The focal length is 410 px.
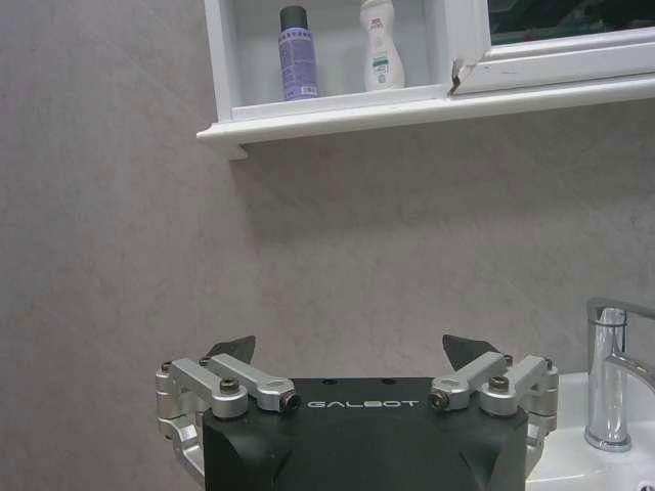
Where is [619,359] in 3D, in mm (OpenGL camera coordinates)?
(354, -132, -486)

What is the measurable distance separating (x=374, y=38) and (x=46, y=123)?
491 millimetres

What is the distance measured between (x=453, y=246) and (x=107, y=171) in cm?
52.5

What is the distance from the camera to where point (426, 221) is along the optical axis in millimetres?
589

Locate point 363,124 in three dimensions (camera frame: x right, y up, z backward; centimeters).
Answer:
(4.0, 14.5, -45.9)

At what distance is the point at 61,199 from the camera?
0.602m

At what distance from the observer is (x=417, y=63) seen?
1.882 ft

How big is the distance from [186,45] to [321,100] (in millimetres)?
255

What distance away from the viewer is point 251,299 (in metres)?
0.605

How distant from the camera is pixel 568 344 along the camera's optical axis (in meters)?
0.596

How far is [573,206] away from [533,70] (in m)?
0.224

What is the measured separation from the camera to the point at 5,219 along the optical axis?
23.81 inches

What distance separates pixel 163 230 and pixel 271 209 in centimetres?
16.7

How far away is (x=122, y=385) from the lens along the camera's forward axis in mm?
620

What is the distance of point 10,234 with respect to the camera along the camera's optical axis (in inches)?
23.87

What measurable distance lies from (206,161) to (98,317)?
292 mm

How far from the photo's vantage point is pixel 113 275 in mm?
608

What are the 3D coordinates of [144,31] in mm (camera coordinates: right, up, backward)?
(-268, 321, -582)
